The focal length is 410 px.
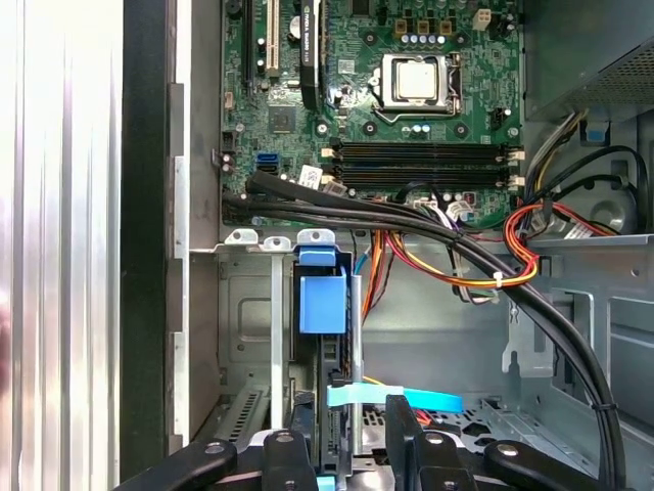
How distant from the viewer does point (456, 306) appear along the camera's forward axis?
346 millimetres

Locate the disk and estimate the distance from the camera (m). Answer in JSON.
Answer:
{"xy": [329, 410], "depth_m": 0.190}

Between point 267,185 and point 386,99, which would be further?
point 386,99

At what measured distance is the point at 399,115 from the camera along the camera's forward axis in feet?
1.067

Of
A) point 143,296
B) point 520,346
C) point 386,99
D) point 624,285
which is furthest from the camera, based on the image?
point 386,99

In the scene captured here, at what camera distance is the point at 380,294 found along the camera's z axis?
0.338 meters

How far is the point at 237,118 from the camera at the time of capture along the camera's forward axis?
12.77 inches

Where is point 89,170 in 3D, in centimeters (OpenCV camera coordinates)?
(-20.0, -6.8, 33.8)

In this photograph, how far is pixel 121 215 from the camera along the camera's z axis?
0.166 m

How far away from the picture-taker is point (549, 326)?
0.236 m

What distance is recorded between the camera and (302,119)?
326 mm

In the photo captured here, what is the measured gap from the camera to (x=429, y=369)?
0.343 m

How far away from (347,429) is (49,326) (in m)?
0.279

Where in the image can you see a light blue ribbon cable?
(431, 400)

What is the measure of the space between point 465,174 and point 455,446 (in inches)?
10.18

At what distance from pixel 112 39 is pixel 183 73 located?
22.7 centimetres

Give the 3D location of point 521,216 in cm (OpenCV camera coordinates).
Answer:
(14.7, -2.6, 30.5)

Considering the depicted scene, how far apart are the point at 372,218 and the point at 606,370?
162 mm

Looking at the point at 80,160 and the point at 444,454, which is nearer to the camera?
the point at 444,454
